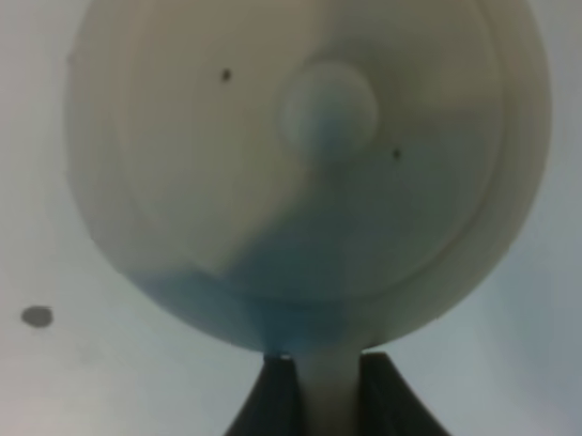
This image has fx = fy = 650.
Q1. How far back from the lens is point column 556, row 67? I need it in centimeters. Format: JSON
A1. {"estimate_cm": 21.5}

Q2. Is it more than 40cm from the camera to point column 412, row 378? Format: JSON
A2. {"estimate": false}

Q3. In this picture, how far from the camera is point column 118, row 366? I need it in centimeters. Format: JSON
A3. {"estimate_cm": 20.3}

